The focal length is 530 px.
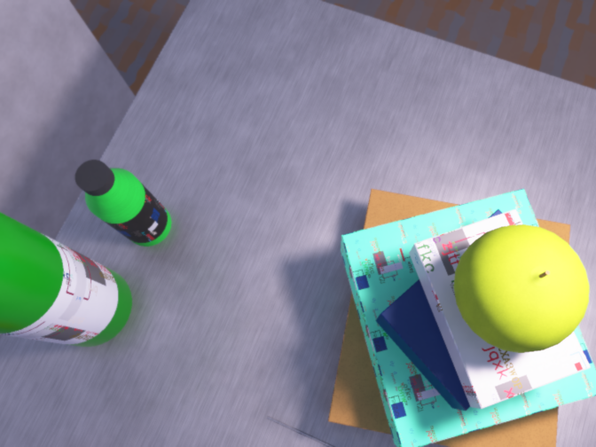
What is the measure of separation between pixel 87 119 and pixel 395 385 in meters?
1.007

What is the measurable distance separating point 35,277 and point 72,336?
125 millimetres

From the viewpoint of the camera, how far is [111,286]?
54.5 centimetres

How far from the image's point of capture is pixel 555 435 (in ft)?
1.519

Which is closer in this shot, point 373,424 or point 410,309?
point 410,309

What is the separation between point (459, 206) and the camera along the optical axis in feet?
1.541

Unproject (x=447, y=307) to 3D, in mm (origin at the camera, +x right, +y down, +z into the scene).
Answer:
(107, 60, 368)

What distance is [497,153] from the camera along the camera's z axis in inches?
24.39

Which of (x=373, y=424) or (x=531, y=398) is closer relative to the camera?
(x=531, y=398)

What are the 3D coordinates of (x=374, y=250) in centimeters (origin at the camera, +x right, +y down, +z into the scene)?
(6.8, 2.4, 46.3)

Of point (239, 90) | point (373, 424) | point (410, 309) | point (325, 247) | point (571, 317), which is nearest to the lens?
point (571, 317)

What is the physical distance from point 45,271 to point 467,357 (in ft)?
1.059

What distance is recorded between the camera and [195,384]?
0.565m

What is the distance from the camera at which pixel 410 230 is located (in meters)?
0.466

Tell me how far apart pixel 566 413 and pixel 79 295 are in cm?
49.2

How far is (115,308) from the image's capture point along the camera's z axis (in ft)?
1.813

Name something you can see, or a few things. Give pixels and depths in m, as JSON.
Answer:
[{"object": "bottle", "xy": [123, 203], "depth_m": 0.507}]

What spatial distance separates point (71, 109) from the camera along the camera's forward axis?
3.715ft
